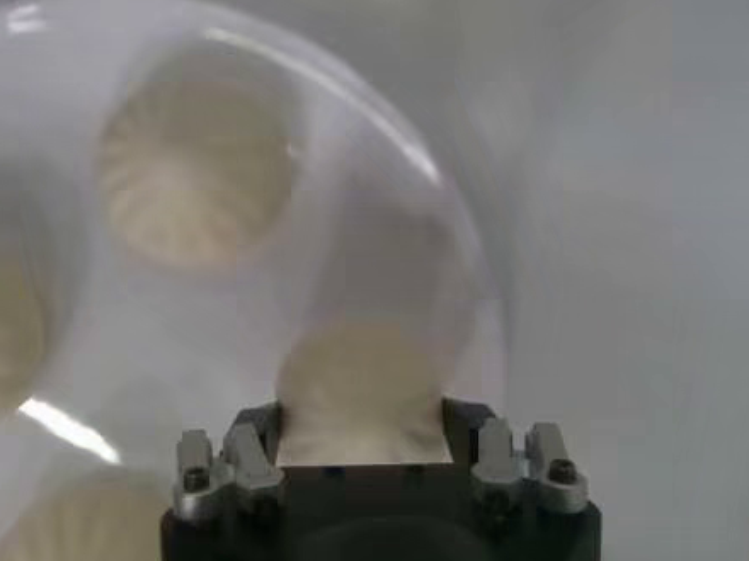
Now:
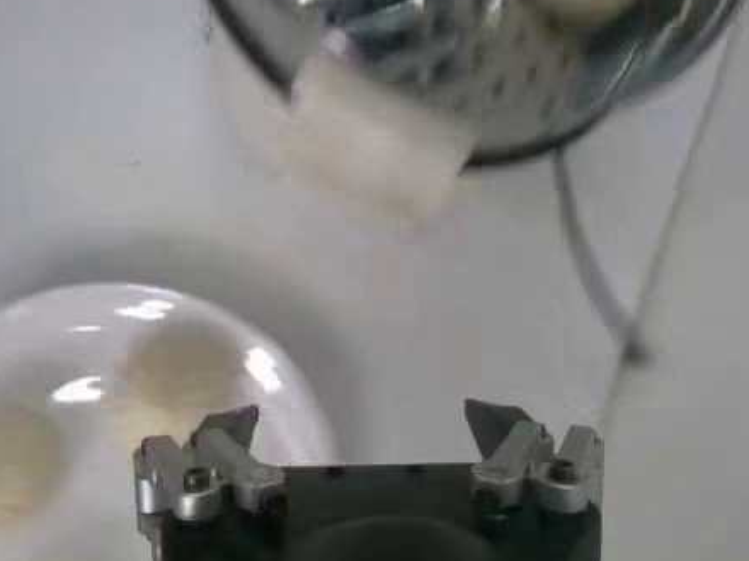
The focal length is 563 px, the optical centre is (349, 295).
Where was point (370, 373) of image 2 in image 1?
[481, 95]
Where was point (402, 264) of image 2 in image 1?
out of view
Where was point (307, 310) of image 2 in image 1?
[366, 16]
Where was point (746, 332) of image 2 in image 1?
out of view
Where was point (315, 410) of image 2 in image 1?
[421, 148]
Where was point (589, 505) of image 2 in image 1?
on the gripper
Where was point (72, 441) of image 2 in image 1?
[62, 273]
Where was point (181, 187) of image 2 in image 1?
out of view
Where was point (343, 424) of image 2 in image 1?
[459, 177]
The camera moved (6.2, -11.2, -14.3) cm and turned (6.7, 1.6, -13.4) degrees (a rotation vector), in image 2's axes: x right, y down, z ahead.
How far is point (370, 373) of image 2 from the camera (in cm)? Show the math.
In image 1: (481, 95)
Lens distortion: small
With the camera's turn undone = (481, 95) rotated by (-6.7, -1.6, 13.4) degrees = (495, 199)
Parallax in y = 199 - 373 = -174 px
Pixels from centre = 199 - 295 = -96 px
Depth = (focal length · move down - pixels from centre · move ahead) / parallax = (563 · (-11.2) - (-96) · (-14.3)) / (-174) = (-6305.6 - 1372.8) / (-174) = -7678.4 / (-174) = 44.1 cm
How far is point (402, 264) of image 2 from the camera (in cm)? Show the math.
In image 1: out of view, so can't triangulate
Depth by eye ≈ 45.5 cm
